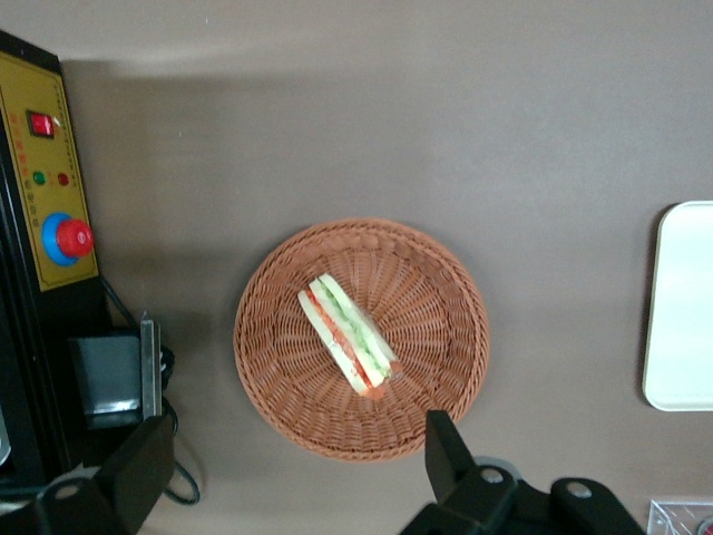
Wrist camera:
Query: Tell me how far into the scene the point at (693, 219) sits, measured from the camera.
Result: About 51.8 centimeters
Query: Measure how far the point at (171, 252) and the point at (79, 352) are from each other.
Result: About 15.0 centimeters
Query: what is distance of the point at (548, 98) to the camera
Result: About 49.8 centimeters
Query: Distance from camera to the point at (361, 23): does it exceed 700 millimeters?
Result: No
